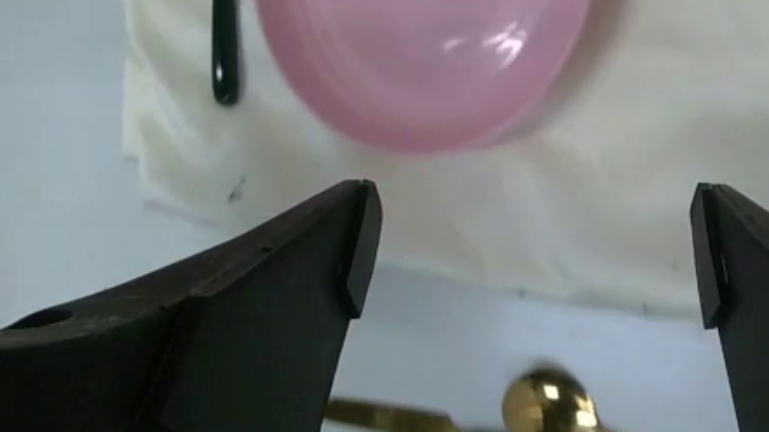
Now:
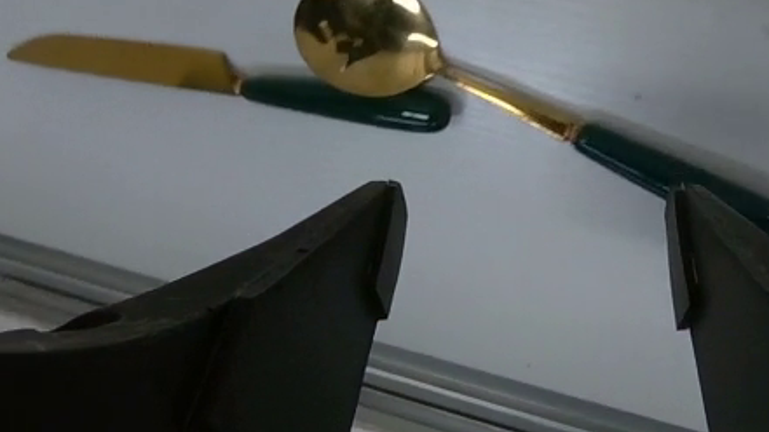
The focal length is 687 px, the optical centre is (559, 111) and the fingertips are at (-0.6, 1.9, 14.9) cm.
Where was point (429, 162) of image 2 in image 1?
out of view
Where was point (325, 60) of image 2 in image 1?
[522, 431]
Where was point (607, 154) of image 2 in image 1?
out of view
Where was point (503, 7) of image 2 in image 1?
[642, 397]
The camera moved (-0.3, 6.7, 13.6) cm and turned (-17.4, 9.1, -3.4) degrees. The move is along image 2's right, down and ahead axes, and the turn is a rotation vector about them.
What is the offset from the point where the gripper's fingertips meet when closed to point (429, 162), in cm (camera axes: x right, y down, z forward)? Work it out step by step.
In image 1: out of view, so can't triangulate
Depth ≈ 25.3 cm
Right of the camera = (x - centre x) × depth / focal length = (429 - 559) × 25.3 / 687 = -4.8 cm
Down from the camera = (y - centre y) × depth / focal length = (162 - 111) × 25.3 / 687 = 1.9 cm
From the fingertips = (right, down, depth) - fingertips = (-4.8, 1.9, 25.3) - (-0.6, 1.9, 14.9) = (-4.2, 0.0, 10.4) cm
Would the fingertips close on that exact spot? no
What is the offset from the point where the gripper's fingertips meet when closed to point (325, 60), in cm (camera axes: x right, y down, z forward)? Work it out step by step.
In image 1: (522, 431)
Lens distortion: small
Without the rotation = (522, 431) rotated by (17.4, -9.1, 3.4) degrees = (406, 201)
Parallax in y = 201 - 60 = 141 px
Pixels from centre = 201 - 111 = 90 px
Depth = (focal length × move down - pixels from centre × move ahead) / parallax = (687 × 6.7 - 90 × 13.6) / 141 = (4602.9 - 1224) / 141 = 3378.9 / 141 = 24.0 cm
Right of the camera = (x - centre x) × depth / focal length = (325 - 559) × 24.0 / 687 = -8.2 cm
Down from the camera = (y - centre y) × depth / focal length = (60 - 111) × 24.0 / 687 = -1.8 cm
From the fingertips = (right, down, depth) - fingertips = (-8.2, -1.8, 24.0) - (-0.6, 1.9, 14.9) = (-7.6, -3.7, 9.1) cm
Would the fingertips close on that exact spot? no
